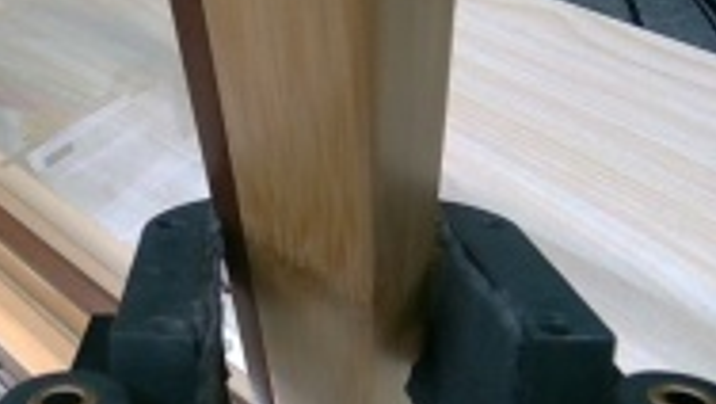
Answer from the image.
**Question:** i need the depth for the surface at [413, 211]
(in cm) Reply in plain English.
**Answer:** The surface at [413, 211] is at a depth of 8.2 cm.

**Question:** distance camera the surface at [466, 322]
(in cm) Reply in plain English.
**Answer:** The surface at [466, 322] appears at a camera distance of 8.7 cm.

**Question:** Is the surface at [279, 1] nearer the camera than the surface at [569, 112], or is it the reverse? Reply in plain English.
**Answer:** Comparing how far the surface at [279, 1] and the surface at [569, 112] are from the camera, the nearer is the surface at [279, 1].

**Question:** What's the 3D distance the surface at [85, 287] to the surface at [466, 322], in cm? Reply in plain English.
**Answer:** The vector from the surface at [85, 287] to the surface at [466, 322] has a length of 11.9 cm.

**Question:** Which is at a greater distance from the camera, the surface at [85, 287] or the surface at [253, 215]? Reply in plain English.
**Answer:** Comparing the surface at [85, 287] with the surface at [253, 215], the object at greater depth is the surface at [85, 287].

**Question:** what is distance of the surface at [497, 261] to the camera
(in cm) Reply in plain English.
**Answer:** The distance between the camera and the surface at [497, 261] comes out to 8.8 cm.

**Question:** Let me check the distance from the surface at [253, 215] to the surface at [279, 1]. (in cm) Reply in plain English.
**Answer:** The distance from the surface at [253, 215] to the surface at [279, 1] is 2.8 cm.

**Question:** Give me the direct distance from the surface at [569, 112] to the surface at [497, 261]. (in cm) Reply in plain English.
**Answer:** distance from the surface at [569, 112] to the surface at [497, 261] is roughly 26.1 cm

